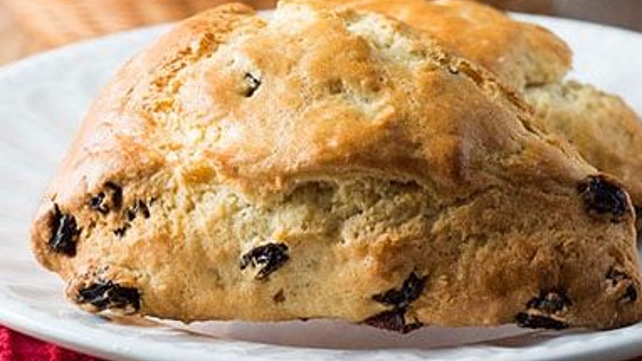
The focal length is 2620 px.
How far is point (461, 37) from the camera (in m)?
0.52
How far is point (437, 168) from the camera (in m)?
0.46
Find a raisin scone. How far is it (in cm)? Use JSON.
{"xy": [330, 187], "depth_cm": 46.0}
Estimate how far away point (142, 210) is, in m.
0.46
